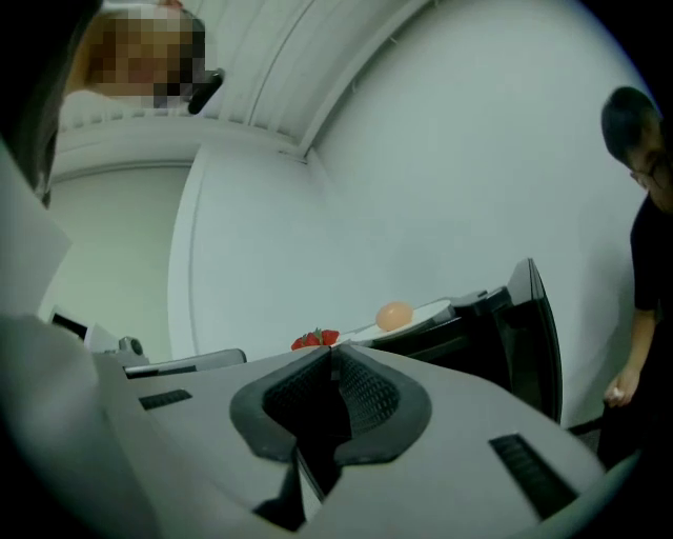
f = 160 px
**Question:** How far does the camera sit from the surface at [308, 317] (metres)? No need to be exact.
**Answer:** 0.76 m

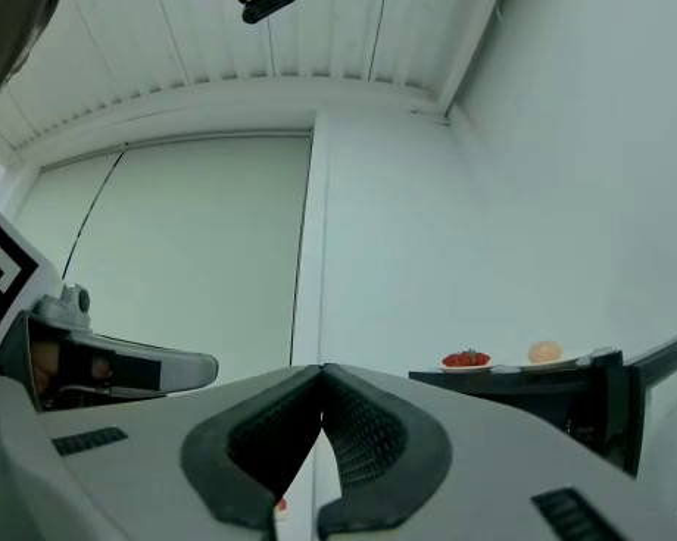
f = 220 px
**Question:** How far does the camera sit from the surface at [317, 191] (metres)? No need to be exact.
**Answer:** 1.07 m

